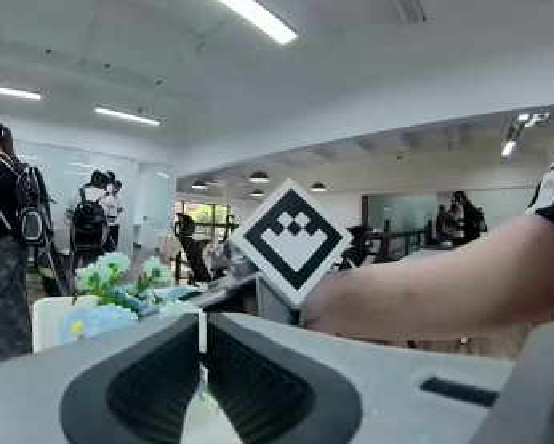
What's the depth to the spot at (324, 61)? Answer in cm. 311.5 centimeters
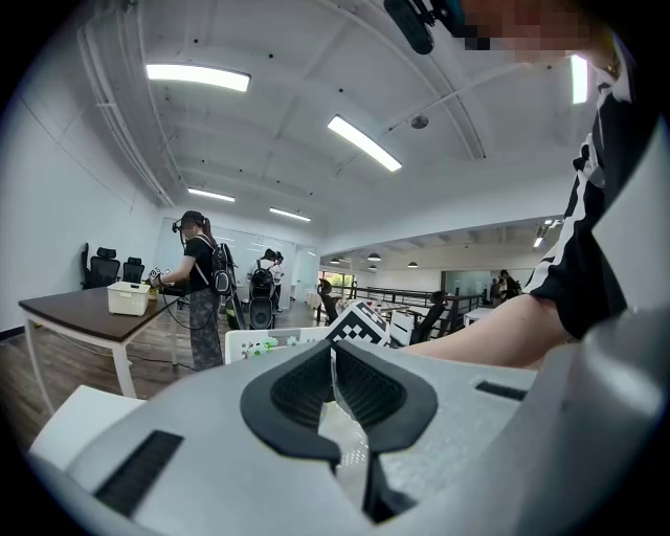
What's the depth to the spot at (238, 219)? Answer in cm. 455.3 centimeters
